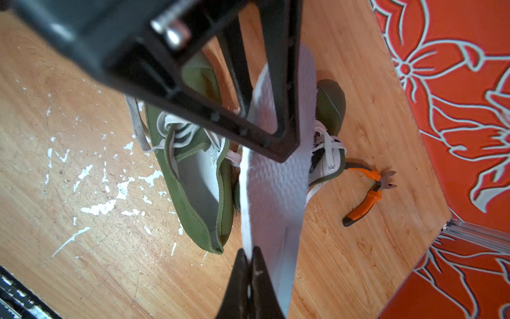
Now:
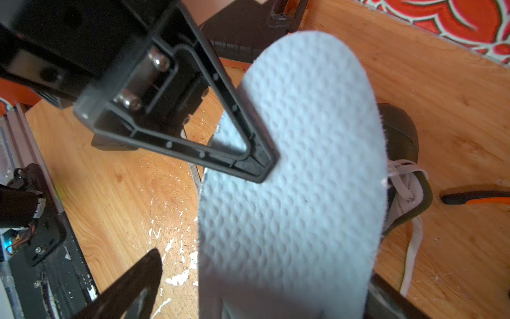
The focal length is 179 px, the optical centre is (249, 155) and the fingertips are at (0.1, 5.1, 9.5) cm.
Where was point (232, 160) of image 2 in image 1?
[268, 142]
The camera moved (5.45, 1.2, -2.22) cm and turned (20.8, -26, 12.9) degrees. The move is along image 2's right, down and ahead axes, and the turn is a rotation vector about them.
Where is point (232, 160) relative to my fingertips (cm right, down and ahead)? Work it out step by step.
Same point in image 1: (268, 142)
Lens distortion: small
With the camera's turn undone = (268, 142) rotated by (-20.8, 26, -12.9) degrees = (368, 197)
Parallax in x = 368 - 232 = 136 px
Pixels from centre = 368 - 249 = 119 px
Depth = (focal length * move right - pixels from centre * move ahead) / parallax = (179 * 5.45 - 119 * (-2.22)) / 136 = (975.55 - (-264.18)) / 136 = 1239.73 / 136 = 9.1 cm
Right of the camera = (x - centre x) * depth / focal length = (232 - 249) * 9.1 / 179 = -0.9 cm
Down from the camera = (y - centre y) * depth / focal length = (160 - 155) * 9.1 / 179 = 0.3 cm
Offset = (right, down, depth) - fingertips = (-0.9, 0.3, 9.1) - (0.1, 5.1, 9.5) = (-1.0, -4.8, -0.4) cm
Between the fingers? no
